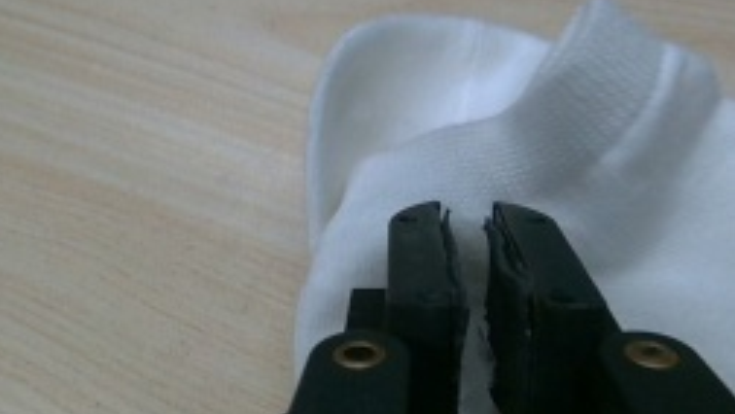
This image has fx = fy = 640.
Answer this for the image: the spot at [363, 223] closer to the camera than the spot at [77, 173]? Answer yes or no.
yes

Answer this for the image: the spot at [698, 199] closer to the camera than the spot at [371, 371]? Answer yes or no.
no

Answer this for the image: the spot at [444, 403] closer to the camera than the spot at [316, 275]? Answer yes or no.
yes

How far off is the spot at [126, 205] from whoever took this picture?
14.6 cm

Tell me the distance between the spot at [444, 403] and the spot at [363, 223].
3.7 cm

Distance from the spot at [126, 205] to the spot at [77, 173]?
1.7 cm

